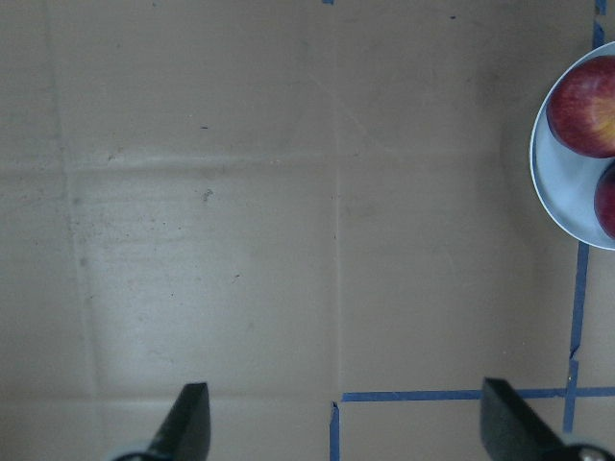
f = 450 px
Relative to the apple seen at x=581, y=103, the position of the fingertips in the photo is lower.
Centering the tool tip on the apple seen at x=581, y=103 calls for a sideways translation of 19.3 cm right.
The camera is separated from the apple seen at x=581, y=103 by 33.6 cm.
